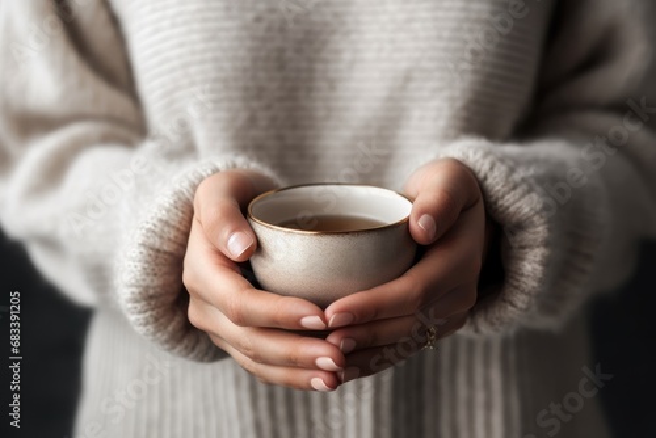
**To pick up the ceramic cup seen at (329, 239), how wide is it across in inches? Number only.**
3.1

